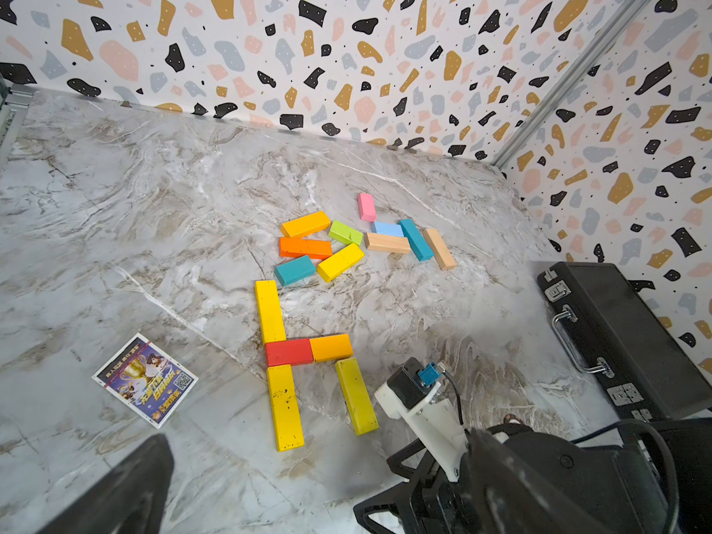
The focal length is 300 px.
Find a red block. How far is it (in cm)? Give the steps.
Pixel: (286, 353)
Endpoints: (266, 355), (311, 350)
Apparent span = sqrt((311 - 266)**2 + (355 - 350)**2) = 45 px
True span ~ 6.0 cm
Depth = focal length * true span / apparent span = 300 * 6.0 / 45 = 40.0 cm
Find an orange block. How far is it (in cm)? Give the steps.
Pixel: (295, 247)
Endpoints: (279, 246), (331, 250)
Apparent span = sqrt((331 - 279)**2 + (250 - 246)**2) = 52 px
True span ~ 8.7 cm
Depth = focal length * true span / apparent span = 300 * 8.7 / 52 = 50.2 cm
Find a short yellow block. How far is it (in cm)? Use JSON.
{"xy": [364, 419], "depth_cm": 37.7}
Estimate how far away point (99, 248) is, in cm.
40.4
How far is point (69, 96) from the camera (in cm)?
53.2
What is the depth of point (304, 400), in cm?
38.2
